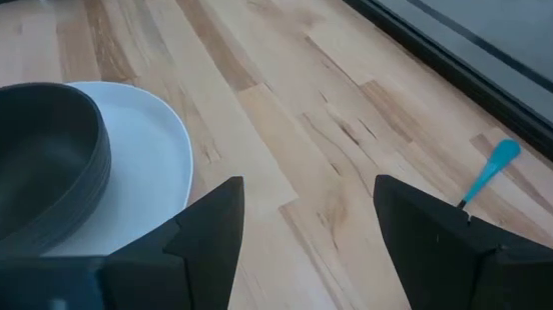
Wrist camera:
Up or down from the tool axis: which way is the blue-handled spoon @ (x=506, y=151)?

Down.

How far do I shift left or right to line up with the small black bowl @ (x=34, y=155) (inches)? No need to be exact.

9 inches left.

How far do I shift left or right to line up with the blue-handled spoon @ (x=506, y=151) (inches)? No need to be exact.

8 inches right.

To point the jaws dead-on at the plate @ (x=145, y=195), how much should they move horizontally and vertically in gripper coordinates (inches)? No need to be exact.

5 inches left and 4 inches down.

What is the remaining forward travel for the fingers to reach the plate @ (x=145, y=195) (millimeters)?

Roughly 151 millimeters.

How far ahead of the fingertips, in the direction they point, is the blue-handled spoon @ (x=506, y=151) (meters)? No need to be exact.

Roughly 0.19 meters.

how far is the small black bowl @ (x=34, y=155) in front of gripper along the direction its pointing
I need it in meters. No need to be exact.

Roughly 0.16 meters.

